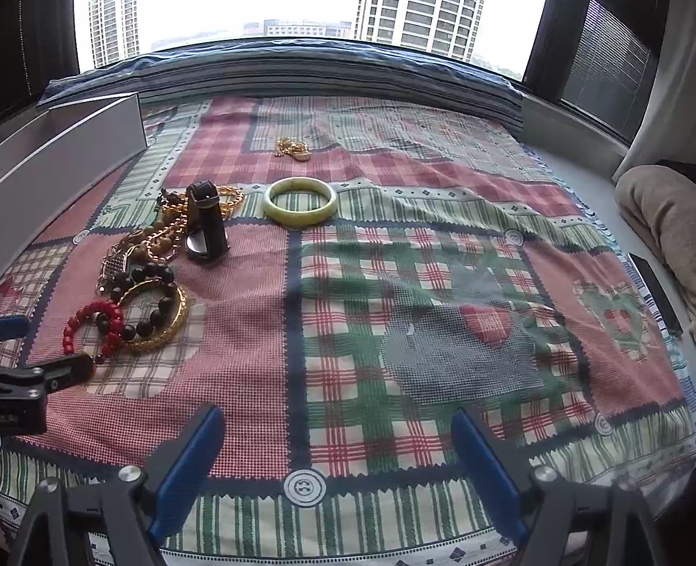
Q1. Need depth of the spot at (478, 232) from the camera. [cm] Return JSON.
A1. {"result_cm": 33.7}

Q2. Is the camera more than 100 centimeters away from the spot at (493, 137)? Return JSON.
A2. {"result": false}

Q3. Quick one: the spot at (366, 434) nearer the lens than the spot at (246, 284)? Return JSON.
A3. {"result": true}

Q4. Could you tell me how far apart the spot at (549, 450) and the spot at (478, 232) really are? [cm] Return JSON.
A4. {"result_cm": 23.6}

Q5. Would the spot at (280, 315) be more than 16 centimeters from the camera in this shot? Return JSON.
A5. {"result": true}

Q6. Distance, the spot at (493, 137) to the spot at (447, 485)? [cm] Return JSON.
A6. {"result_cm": 64.5}

